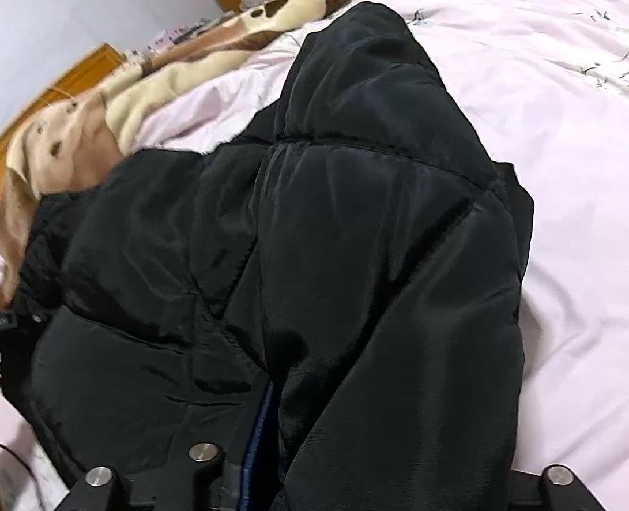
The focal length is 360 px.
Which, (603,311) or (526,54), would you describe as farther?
(526,54)

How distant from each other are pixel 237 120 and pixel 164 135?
26.0 cm

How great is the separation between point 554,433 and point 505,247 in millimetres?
110

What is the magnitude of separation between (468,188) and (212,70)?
34.38 inches

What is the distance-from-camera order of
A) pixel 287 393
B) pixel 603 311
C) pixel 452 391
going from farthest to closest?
1. pixel 603 311
2. pixel 287 393
3. pixel 452 391

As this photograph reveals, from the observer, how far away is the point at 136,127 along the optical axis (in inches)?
28.86

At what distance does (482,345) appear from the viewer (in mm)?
69

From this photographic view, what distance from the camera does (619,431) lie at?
0.102 metres

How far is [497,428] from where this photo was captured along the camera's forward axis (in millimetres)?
60

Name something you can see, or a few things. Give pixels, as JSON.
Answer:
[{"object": "jacket", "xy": [375, 254]}]

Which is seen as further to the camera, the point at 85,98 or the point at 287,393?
the point at 85,98

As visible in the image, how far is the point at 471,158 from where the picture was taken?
88 millimetres

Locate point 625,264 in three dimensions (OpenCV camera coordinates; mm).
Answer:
(175, -1, 144)

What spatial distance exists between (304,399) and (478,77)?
369mm

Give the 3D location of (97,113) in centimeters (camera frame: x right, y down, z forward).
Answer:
(-51.7, -35.5, 69.1)

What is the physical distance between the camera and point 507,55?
12.53 inches

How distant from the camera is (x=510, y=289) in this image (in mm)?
76

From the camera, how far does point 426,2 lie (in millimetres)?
555
